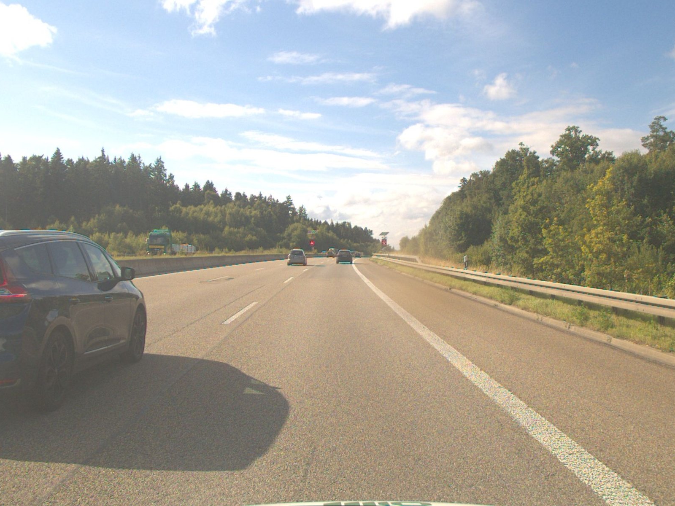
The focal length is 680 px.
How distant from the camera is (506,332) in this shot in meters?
13.0

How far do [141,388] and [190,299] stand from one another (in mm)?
12880

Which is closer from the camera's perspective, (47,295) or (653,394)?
(47,295)

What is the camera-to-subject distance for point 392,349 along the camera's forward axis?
10486 mm

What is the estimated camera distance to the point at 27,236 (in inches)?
248

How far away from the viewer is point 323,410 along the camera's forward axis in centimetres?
649

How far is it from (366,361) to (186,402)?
3.19 m

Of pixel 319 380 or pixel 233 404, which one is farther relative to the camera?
pixel 319 380

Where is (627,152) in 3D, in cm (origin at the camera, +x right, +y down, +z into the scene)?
(2998, -997, 7021)

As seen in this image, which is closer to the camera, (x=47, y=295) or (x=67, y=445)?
(x=67, y=445)

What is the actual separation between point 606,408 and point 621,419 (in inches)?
18.6

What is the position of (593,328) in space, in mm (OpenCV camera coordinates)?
(5074, 1428, 13492)

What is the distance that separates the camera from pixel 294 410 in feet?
21.1

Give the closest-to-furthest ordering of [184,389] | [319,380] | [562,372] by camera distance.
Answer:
[184,389] → [319,380] → [562,372]

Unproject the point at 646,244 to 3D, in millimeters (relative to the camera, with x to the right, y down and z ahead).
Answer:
(20130, -514, 44332)

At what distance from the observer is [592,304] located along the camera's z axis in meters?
16.1

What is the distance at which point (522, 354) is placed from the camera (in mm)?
10330

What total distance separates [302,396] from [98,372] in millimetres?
2254

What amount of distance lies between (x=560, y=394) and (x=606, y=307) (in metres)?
8.64

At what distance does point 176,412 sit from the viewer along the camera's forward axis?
250 inches

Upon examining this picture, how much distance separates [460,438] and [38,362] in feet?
11.8

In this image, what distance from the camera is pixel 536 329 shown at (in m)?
13.4

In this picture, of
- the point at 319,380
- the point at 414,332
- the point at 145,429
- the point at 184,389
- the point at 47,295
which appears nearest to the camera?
the point at 145,429
